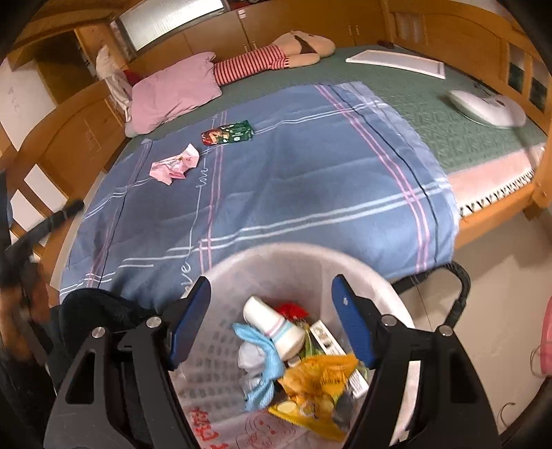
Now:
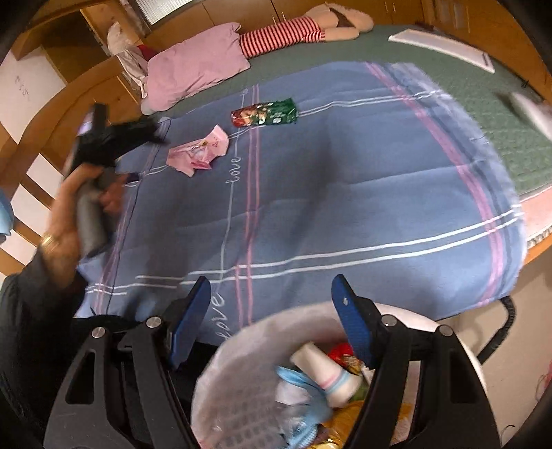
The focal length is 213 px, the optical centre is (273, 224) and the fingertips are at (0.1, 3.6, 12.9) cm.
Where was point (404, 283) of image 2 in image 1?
[327, 243]
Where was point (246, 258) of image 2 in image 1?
[207, 234]
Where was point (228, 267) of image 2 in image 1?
[194, 244]
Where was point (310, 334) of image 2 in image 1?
[256, 289]
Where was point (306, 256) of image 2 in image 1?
[250, 228]
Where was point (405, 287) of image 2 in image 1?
[328, 246]
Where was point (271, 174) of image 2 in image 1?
[229, 177]
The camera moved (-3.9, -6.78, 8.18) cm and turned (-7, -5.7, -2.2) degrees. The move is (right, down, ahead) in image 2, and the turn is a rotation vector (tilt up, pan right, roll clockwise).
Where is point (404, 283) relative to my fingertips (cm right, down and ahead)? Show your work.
Same point in image 1: (327, 243)
Lens distortion: too large to triangulate
Depth ≈ 18.7 cm
Right of the camera ≈ 13.8 cm
Down from the camera ≈ 6.2 cm
From the fingertips = (right, down, depth) - fingertips = (13.8, 6.2, 18.7) - (0.1, 3.6, 12.9) = (13.7, 2.6, 5.8) cm
Between the fingers? no
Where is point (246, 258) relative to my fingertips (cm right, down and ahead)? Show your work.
Same point in image 1: (207, 234)
Lens distortion: small
Corrected for the turn = (207, 234) rotated by (7, 5.7, 2.2) degrees = (230, 206)
Disparity in y = 206 - 258 = -52 px
Pixels from centre = 206 - 224 = -18 px
Depth = (focal length * move down - pixels from centre * move ahead) / disparity = (213 * (-6.78) - (-18) * 8.18) / (-52) = (-1444.14 - (-147.24)) / (-52) = -1296.9 / (-52) = 24.9 cm
Right of the camera = (x - centre x) * depth / focal length = (246 - 273) * 24.9 / 213 = -3.2 cm
Down from the camera = (y - centre y) * depth / focal length = (258 - 224) * 24.9 / 213 = 4.0 cm
From the fingertips = (right, down, depth) - fingertips = (-3.2, 4.0, 24.9) - (0.1, 3.6, 12.9) = (-3.3, 0.4, 12.0) cm
Between the fingers? no
